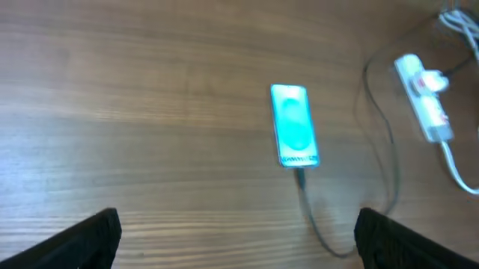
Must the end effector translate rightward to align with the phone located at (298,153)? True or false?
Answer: True
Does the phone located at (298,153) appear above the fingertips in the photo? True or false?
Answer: True
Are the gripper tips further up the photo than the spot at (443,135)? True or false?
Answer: False
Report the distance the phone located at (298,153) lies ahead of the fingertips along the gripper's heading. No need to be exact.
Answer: 27 centimeters
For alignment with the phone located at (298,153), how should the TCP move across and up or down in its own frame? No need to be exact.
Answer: Right by 10 centimeters, then down by 13 centimeters
